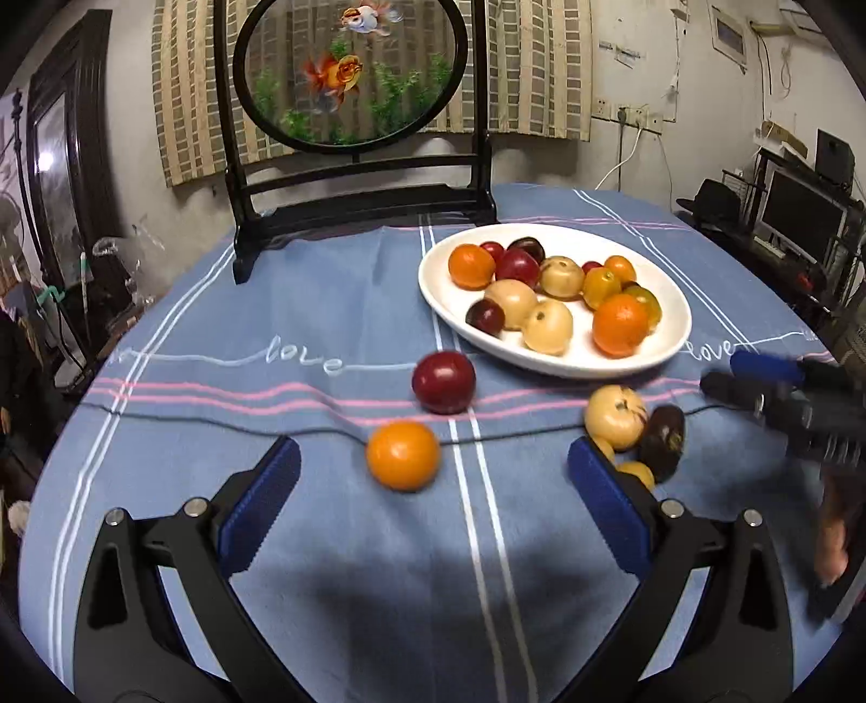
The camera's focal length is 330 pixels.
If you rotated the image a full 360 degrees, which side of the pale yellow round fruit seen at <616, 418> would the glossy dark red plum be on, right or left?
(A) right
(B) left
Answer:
B
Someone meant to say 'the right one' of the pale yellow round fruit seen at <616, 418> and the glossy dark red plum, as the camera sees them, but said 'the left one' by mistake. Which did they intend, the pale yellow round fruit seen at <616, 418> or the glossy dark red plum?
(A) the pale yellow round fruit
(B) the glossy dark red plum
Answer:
A
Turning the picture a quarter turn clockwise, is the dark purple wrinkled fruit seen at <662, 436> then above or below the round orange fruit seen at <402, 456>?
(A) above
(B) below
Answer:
B
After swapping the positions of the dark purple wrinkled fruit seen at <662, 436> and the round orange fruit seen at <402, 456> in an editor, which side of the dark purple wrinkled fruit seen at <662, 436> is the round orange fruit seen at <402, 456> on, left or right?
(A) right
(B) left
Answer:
A
